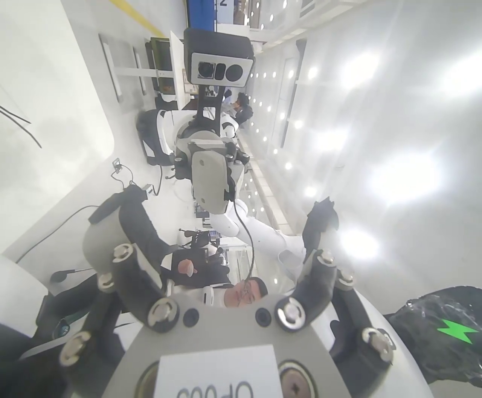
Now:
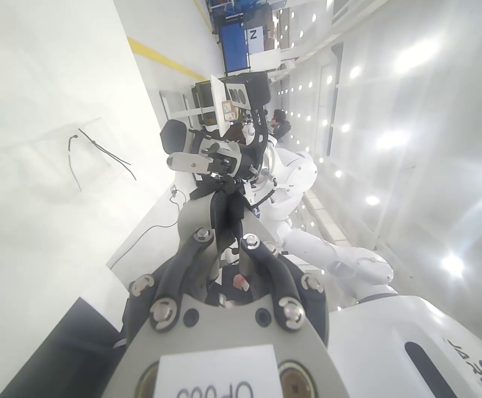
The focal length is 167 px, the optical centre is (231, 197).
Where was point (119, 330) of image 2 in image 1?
[30, 335]
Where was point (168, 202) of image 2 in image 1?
[109, 178]
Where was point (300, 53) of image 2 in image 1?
[268, 38]
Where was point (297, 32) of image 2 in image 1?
[268, 15]
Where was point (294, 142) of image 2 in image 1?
[254, 130]
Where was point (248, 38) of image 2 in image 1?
[218, 3]
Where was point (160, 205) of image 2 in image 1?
[97, 182]
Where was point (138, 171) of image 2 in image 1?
[48, 134]
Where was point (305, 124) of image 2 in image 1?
[265, 113]
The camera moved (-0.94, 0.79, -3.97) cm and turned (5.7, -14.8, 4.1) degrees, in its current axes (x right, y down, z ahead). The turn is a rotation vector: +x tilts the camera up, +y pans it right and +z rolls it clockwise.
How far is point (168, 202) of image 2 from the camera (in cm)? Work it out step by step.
In image 1: (109, 178)
Lens distortion: small
Corrected for the turn = (109, 178) rotated by (-5.7, 14.8, -4.1) degrees = (166, 202)
Shift in x = 166 - 168 = -2 px, too small to triangulate
Depth: about 180.4 cm
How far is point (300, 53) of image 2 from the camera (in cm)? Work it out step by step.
In image 1: (268, 38)
Lens distortion: small
Corrected for the turn = (268, 38) rotated by (-5.7, 14.8, -4.1) degrees = (300, 52)
Shift in y = 52 - 53 = -1 px, too small to triangulate
Depth: about 524.6 cm
